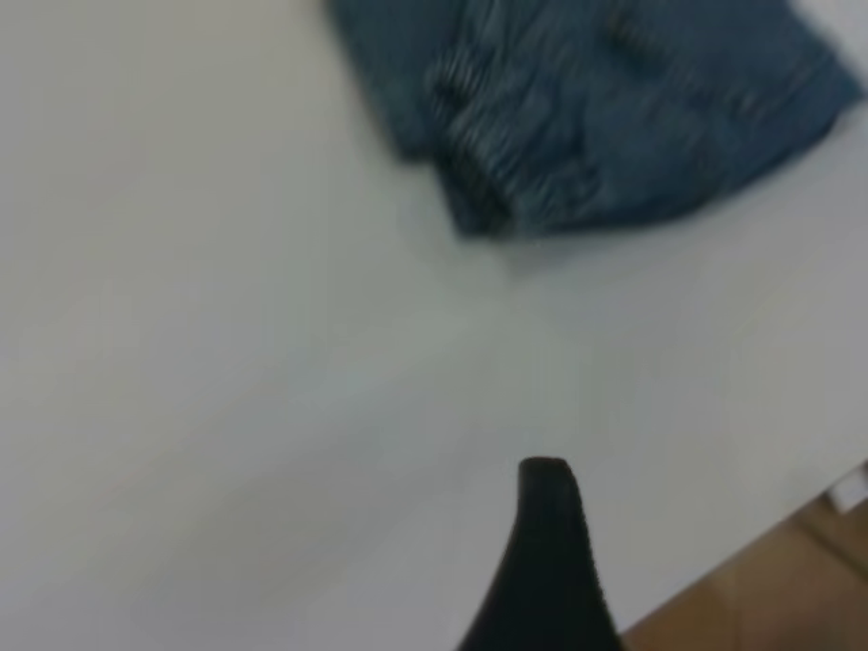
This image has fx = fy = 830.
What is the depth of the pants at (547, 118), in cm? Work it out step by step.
Actual size ≈ 27.3 cm
Endpoints: (383, 118), (837, 118)
Size in the image = 837 - 383 = 454 px
Depth = focal length * actual size / size in the image = 830 * 27.3 / 454 = 49.9 cm
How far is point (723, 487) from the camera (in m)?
0.432
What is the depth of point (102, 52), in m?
0.573
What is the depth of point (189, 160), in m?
0.530
